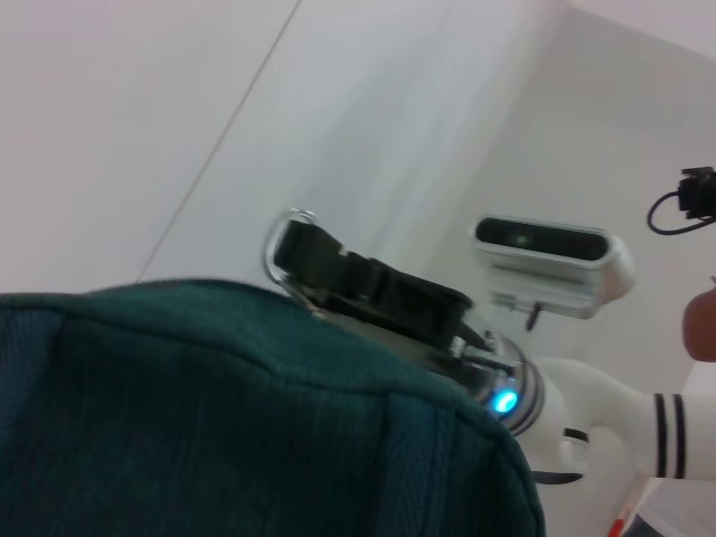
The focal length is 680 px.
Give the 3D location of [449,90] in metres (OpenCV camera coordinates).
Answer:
(0.170, -0.315, 1.183)

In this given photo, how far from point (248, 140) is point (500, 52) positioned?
0.792 metres

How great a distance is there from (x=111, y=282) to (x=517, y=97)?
1.246 metres

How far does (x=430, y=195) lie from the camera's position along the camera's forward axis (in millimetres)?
1403

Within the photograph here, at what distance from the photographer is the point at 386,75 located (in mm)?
935

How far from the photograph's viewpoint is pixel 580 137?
5.295 feet

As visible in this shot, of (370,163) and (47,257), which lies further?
(370,163)

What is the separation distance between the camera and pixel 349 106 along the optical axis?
0.883m

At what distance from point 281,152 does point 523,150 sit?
988 millimetres

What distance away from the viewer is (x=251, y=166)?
29.48 inches

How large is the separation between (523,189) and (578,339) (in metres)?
0.374

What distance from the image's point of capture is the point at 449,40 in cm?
106.8

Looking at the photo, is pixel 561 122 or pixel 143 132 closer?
pixel 143 132

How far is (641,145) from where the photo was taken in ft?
5.193

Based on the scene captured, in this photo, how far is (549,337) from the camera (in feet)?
5.225

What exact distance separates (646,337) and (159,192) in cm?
126.9

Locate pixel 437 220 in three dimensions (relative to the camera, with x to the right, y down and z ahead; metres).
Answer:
(0.199, -0.116, 1.559)

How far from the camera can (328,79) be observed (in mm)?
802

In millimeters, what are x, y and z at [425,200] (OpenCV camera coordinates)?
(152, -145, 1389)

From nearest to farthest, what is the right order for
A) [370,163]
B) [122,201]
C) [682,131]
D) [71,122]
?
[71,122] < [122,201] < [370,163] < [682,131]

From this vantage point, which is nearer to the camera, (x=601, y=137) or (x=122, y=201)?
(x=122, y=201)

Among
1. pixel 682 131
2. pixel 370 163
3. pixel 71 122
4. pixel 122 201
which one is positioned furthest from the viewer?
pixel 682 131

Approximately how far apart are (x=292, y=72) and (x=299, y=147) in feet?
0.368
